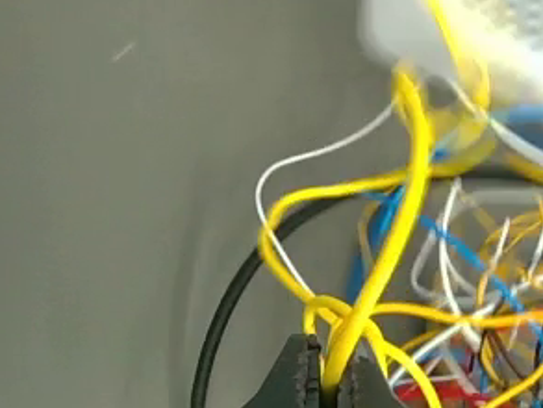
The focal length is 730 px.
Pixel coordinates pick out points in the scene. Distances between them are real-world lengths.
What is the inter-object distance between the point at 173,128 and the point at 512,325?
0.637 ft

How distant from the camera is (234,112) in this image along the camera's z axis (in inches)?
12.70

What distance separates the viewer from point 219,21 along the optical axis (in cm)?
32.6

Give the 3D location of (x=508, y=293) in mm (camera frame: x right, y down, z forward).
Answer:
(121, 46, 358)

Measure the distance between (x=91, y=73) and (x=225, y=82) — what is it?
0.185 feet

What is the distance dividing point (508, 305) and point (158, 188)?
0.186 metres

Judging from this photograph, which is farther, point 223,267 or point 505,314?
point 505,314

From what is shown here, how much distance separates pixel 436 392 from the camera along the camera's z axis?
330mm

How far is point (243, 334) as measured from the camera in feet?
1.014

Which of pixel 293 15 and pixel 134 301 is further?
pixel 293 15

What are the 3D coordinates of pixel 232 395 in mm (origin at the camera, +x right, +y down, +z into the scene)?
(-16, 81, 303)

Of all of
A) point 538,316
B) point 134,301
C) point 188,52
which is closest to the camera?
point 134,301

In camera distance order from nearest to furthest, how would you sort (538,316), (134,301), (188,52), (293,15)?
(134,301)
(188,52)
(293,15)
(538,316)

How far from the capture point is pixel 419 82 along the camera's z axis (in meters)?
0.364

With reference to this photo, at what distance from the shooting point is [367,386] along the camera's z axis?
109 mm

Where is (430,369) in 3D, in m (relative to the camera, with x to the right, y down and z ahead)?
(0.075, 0.078, 0.333)

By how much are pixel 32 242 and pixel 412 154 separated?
175 mm

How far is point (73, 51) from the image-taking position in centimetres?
29.9

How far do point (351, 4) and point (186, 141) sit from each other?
0.111 m

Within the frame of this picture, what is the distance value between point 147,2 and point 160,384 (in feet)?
0.520

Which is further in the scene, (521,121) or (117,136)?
(521,121)

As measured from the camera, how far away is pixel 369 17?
0.351m

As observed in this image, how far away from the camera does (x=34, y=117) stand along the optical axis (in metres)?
0.290
